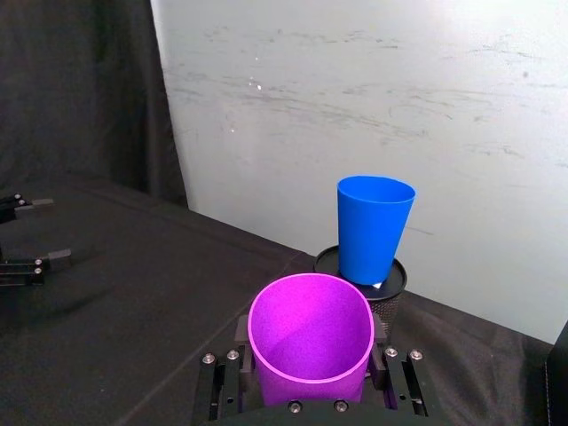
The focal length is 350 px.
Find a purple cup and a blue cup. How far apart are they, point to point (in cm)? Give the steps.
Purple cup: at (311, 319), depth ≈ 17.3 cm
Blue cup: at (374, 203), depth ≈ 26.2 cm
Gap in the image plane ≈ 8.1 cm
Depth gap = 26.2 - 17.3 = 8.9 cm
Distance = sqrt(gap in the image plane^2 + depth gap^2) = sqrt(8.1^2 + 8.9^2) = 12.0 cm
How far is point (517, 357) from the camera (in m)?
0.359
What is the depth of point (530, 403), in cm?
31.3
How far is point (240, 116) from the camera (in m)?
0.860
